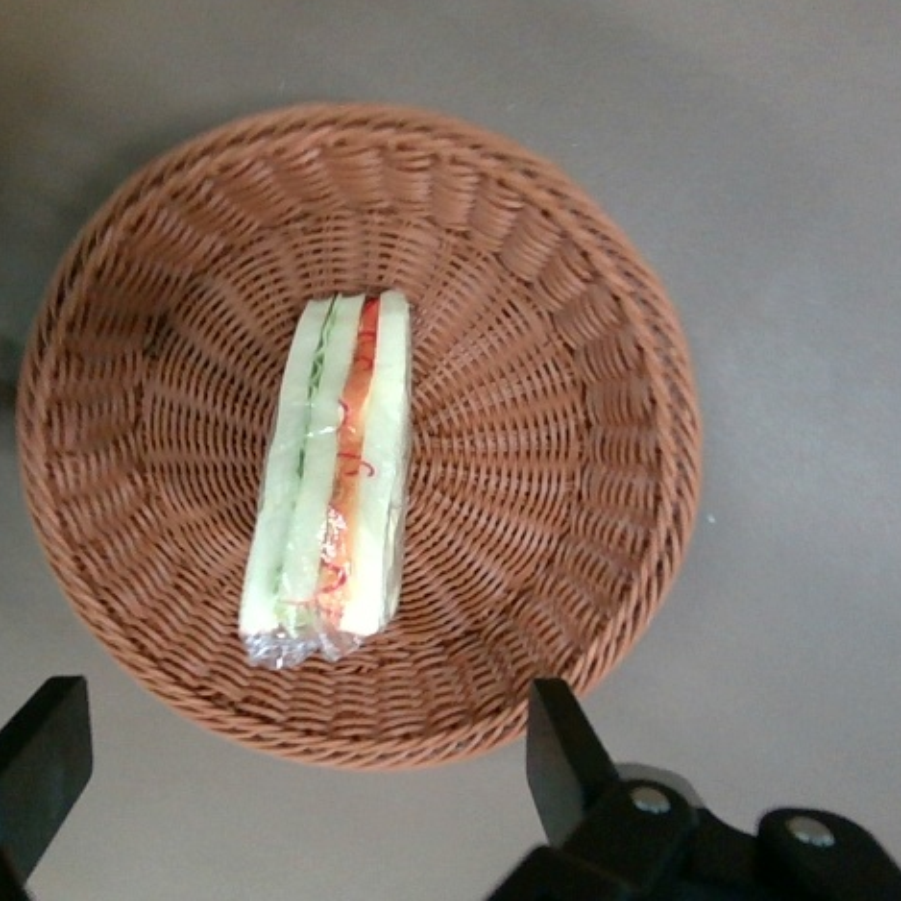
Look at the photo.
For the longest reach from an image edge to the round reddish-brown wicker basket at pixel 135,325, should the arm enter from the right or left edge?
right
Moving sideways, through which edge could the round reddish-brown wicker basket at pixel 135,325 leave the frame only after the longer trip: right or left?
right
